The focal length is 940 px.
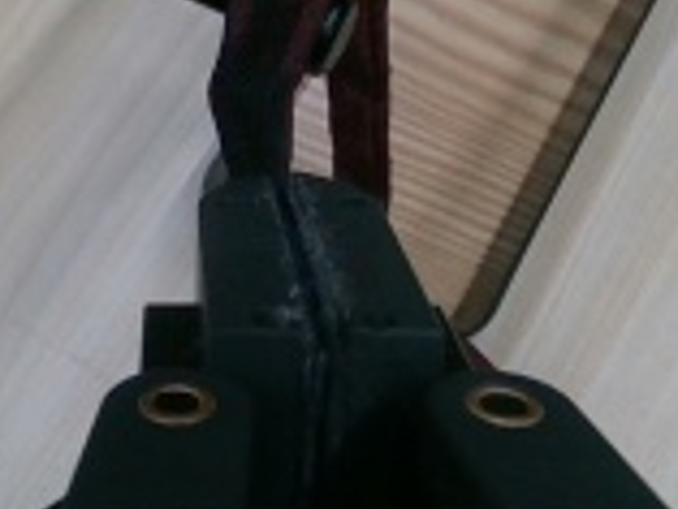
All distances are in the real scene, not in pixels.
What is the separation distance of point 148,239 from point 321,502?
0.255 m

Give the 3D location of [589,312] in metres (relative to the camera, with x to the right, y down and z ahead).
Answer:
(0.079, 0.018, 0.317)

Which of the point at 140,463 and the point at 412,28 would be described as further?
the point at 412,28

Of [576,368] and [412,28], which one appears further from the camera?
[412,28]

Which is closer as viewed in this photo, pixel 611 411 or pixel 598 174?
pixel 611 411

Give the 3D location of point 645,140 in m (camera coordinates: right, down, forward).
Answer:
(0.102, -0.039, 0.332)

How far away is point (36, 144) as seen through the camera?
0.339m

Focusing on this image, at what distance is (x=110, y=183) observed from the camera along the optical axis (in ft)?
1.095

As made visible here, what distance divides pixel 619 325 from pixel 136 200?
6.57 inches

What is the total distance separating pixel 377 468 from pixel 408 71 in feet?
0.856

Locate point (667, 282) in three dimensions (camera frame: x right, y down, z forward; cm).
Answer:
(10.3, 0.8, 31.9)

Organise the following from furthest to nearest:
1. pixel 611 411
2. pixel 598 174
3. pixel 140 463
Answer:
pixel 598 174
pixel 611 411
pixel 140 463

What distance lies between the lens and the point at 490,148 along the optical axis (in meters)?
0.323

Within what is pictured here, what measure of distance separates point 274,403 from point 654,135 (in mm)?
280

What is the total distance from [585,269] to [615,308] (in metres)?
0.015

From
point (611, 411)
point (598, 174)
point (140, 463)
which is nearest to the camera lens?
point (140, 463)

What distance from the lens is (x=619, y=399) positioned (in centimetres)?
30.9

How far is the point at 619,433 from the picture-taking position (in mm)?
307

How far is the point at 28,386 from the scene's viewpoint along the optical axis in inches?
12.38

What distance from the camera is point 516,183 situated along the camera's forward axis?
1.048 feet

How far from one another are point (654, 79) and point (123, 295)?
198 millimetres

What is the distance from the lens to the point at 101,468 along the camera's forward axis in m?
0.065

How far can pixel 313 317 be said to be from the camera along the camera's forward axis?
0.085 meters
